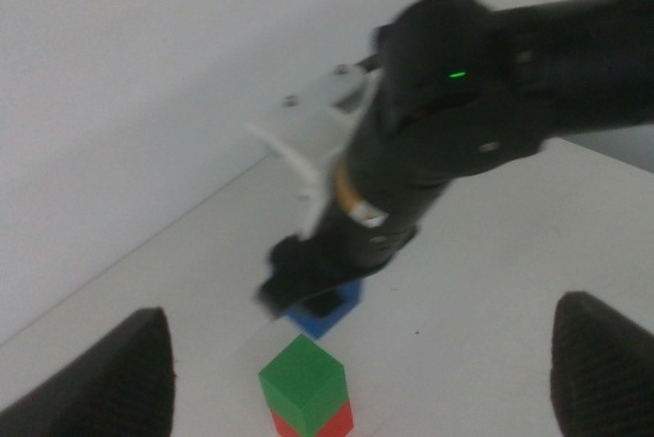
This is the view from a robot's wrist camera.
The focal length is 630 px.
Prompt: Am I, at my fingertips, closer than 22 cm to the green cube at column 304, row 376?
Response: no

